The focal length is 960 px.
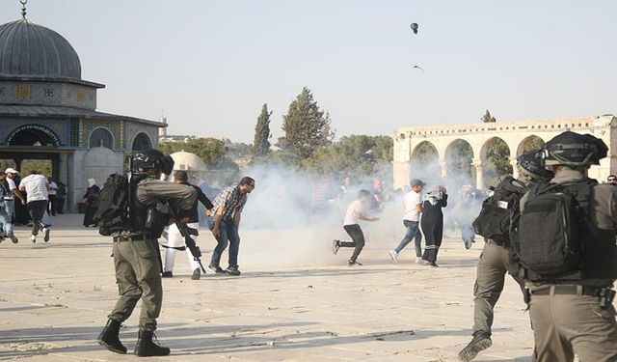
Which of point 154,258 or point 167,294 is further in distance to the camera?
point 167,294

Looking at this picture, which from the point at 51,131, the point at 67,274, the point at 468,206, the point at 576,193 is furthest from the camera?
the point at 51,131

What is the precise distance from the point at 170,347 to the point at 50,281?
5814 mm

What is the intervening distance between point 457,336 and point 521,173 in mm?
1816

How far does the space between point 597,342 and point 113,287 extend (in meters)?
8.90

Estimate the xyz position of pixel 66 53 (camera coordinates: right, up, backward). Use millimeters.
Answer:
(-11969, 6282, -47625)

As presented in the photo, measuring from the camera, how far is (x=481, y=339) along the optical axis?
746cm

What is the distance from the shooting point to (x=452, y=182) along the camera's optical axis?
3762cm

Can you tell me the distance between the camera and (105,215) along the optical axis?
7863 mm

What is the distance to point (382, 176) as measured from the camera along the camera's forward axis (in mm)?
42719

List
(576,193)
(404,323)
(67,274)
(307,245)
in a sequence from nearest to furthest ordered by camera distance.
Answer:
(576,193)
(404,323)
(67,274)
(307,245)

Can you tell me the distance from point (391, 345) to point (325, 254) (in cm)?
1062

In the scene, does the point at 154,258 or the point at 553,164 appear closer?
the point at 553,164

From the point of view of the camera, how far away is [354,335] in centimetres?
885

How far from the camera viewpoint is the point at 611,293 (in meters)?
5.05

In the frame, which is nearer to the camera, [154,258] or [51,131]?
[154,258]

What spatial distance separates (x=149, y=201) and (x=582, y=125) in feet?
190

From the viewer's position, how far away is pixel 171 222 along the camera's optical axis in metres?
8.08

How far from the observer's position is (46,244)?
21.3 m

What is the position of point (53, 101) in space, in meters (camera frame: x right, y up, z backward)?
(-11.93, 3.70, -45.12)

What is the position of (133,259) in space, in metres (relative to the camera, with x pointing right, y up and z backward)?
(-1.42, -0.63, -7.82)

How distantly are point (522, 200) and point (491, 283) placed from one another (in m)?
2.48

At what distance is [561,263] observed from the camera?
504cm
